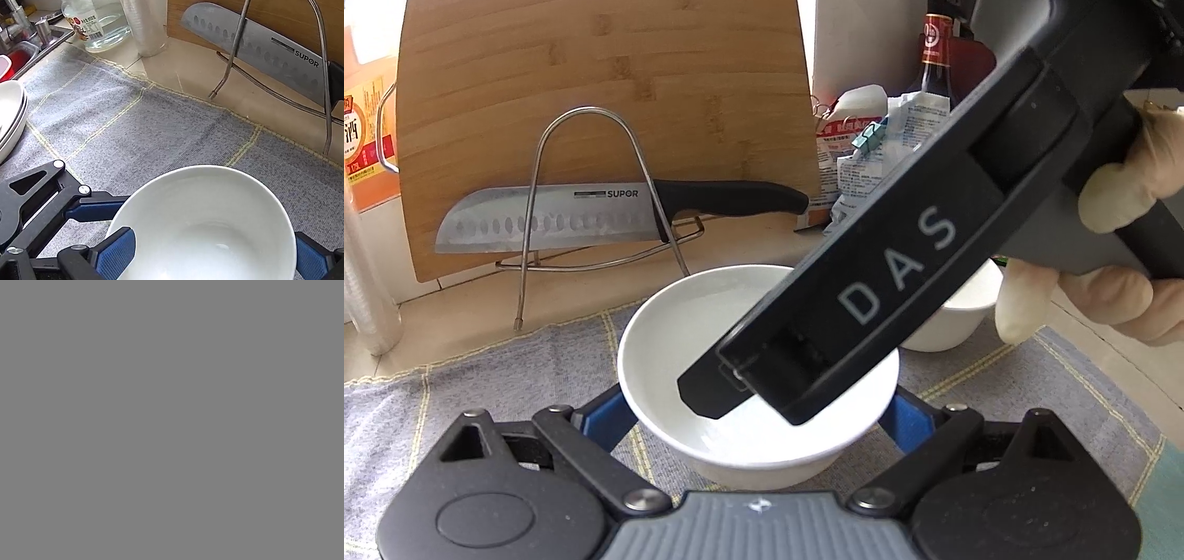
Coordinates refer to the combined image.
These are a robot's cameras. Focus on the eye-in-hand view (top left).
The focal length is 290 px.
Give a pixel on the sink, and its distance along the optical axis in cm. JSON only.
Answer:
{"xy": [28, 51], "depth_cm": 61.5}

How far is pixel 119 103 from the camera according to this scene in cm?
35.8

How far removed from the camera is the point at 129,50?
446 mm

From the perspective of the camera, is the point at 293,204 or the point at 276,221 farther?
the point at 293,204

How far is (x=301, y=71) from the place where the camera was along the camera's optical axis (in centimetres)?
21.9

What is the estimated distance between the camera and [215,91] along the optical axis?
31.5 cm

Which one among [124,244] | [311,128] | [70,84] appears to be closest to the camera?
[124,244]

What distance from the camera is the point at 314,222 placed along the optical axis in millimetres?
203

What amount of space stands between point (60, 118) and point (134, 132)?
0.115 m

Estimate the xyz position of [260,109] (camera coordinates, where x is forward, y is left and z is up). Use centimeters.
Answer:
(29.3, -9.2, 3.3)

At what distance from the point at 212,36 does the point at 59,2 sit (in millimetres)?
620

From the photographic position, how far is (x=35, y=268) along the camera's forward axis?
8.0 cm

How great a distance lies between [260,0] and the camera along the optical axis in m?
0.224

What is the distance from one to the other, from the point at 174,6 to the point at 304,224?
261 mm

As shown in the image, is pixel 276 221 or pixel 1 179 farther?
pixel 1 179

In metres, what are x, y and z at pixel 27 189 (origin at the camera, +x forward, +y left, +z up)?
(0.166, 0.093, -0.029)

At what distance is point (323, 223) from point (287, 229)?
11.5 cm

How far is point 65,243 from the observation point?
0.250 m
